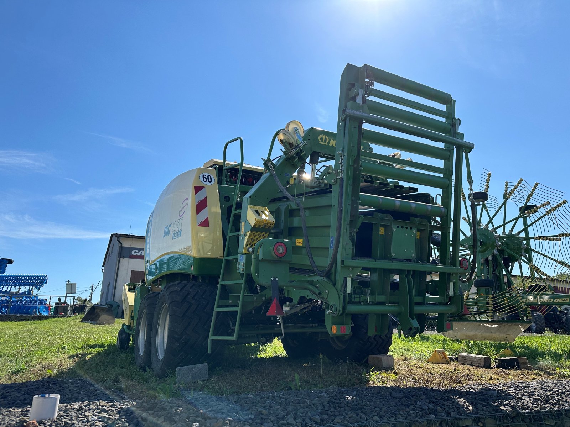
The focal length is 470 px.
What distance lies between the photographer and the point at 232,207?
654 cm

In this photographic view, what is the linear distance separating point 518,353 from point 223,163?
614 cm

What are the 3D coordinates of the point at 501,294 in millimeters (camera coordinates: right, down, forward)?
(5230, 1955, 11227)

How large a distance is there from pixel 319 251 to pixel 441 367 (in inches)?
130

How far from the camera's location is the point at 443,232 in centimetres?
554

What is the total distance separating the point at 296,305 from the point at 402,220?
1.58 m

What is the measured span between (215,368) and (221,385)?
40.0 inches

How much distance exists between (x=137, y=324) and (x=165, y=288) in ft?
5.37

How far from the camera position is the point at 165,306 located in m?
6.38

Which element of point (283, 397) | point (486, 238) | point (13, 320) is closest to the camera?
point (283, 397)

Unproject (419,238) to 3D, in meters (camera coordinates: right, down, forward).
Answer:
(1.59, 0.30, 5.48)

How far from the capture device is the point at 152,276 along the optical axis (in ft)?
26.1

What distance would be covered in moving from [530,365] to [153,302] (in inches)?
231

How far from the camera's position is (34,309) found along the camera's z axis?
88.1ft

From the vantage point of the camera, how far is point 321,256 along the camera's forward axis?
509cm

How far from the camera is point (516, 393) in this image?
4.57 meters

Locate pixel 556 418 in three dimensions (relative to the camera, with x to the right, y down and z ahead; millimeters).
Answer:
(2383, 1799, 4082)

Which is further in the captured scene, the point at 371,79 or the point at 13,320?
the point at 13,320

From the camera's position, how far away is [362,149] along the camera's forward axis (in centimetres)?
540

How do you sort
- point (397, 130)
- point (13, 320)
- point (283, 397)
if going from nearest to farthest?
point (283, 397) → point (397, 130) → point (13, 320)

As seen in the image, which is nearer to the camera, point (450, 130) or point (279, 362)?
point (450, 130)

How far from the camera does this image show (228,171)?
23.6 ft

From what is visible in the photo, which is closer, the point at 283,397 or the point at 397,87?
the point at 283,397
